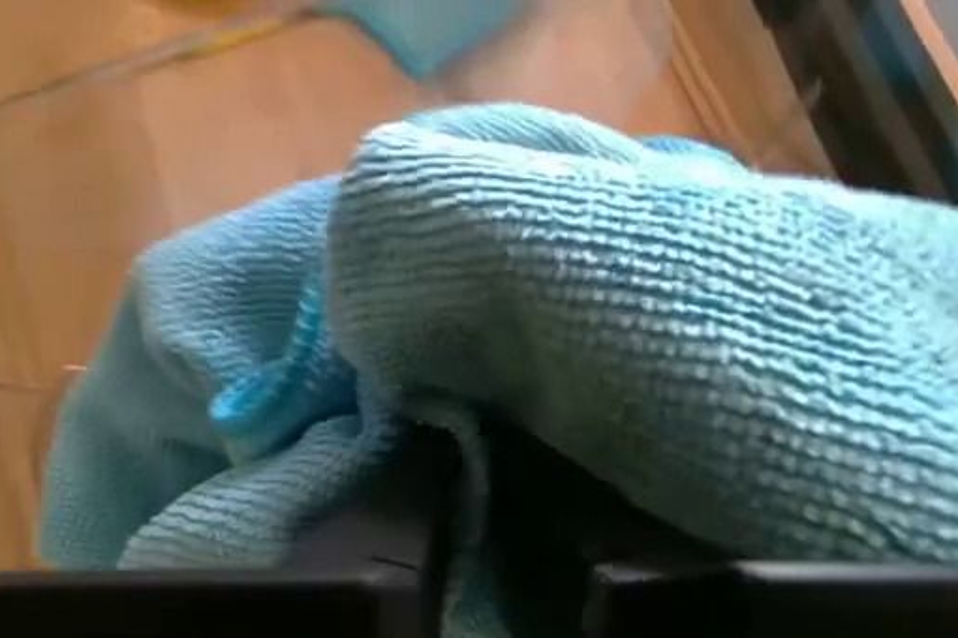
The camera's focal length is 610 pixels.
Centering the tool tip on the teal-blue cloth near (722, 321) calls for a sideways translation of 0.023 m to the right.
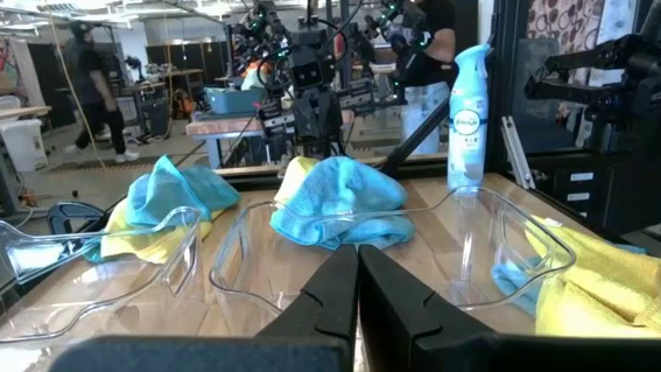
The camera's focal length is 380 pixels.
Centering the tool tip on the yellow towel near (621, 295) calls for a sideways translation of 0.202 m to the right.
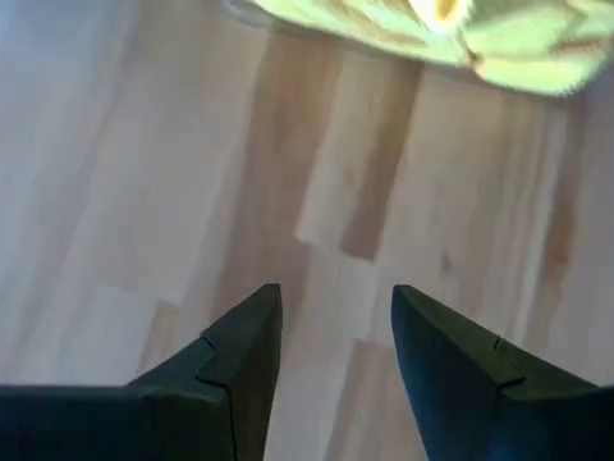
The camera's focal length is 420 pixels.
Centering the tool tip on the yellow towel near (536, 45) calls for a sideways translation of 0.097 m to the right.
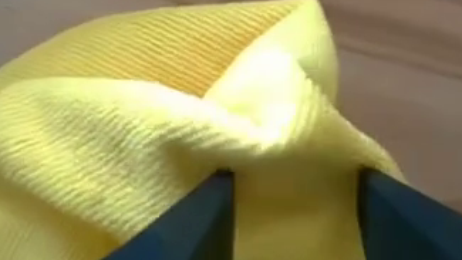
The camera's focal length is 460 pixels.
Centering the tool tip on the yellow towel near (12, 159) calls for a sideways translation of 0.078 m to the left.
